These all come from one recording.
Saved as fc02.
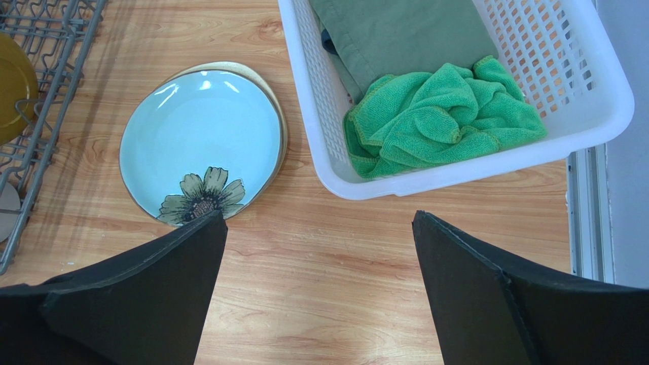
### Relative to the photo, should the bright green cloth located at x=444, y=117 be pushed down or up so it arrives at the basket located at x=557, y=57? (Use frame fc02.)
up

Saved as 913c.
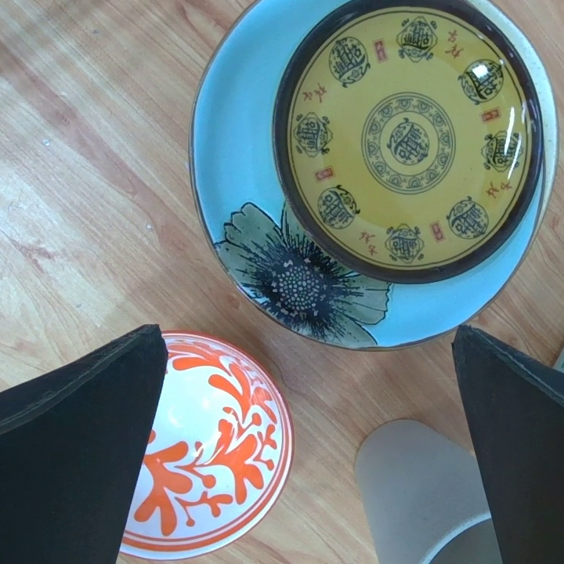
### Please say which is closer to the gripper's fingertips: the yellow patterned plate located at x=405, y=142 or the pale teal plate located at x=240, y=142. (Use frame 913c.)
the pale teal plate

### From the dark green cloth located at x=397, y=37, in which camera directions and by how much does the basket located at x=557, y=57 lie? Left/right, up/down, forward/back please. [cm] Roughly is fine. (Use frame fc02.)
right: 14 centimetres, down: 4 centimetres, back: 5 centimetres

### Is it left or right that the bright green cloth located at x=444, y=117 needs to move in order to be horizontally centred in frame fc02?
left

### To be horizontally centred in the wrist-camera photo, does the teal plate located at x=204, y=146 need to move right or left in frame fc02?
right

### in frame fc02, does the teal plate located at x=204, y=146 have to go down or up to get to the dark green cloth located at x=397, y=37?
up

